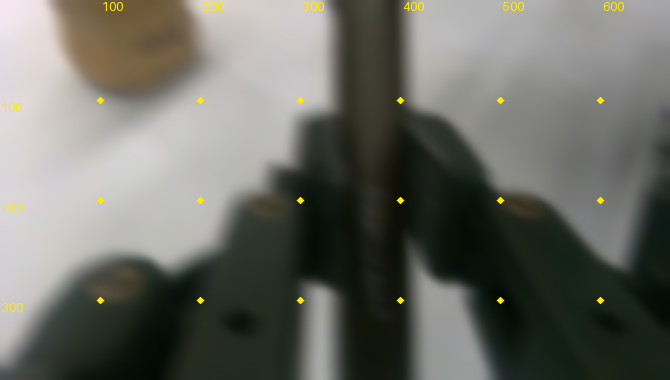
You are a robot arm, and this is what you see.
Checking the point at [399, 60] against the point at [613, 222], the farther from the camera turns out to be the point at [613, 222].
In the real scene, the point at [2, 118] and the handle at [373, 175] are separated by 266 millimeters, point to point.
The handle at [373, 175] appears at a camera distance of 92 millimeters.
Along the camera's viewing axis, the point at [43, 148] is 239 millimeters out.
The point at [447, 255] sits 85 millimeters from the camera.
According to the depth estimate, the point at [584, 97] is 309 millimeters from the camera.
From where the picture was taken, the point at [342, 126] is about 97 millimeters away.
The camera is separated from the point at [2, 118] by 248 millimeters.
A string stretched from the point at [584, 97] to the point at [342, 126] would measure 294 millimeters.
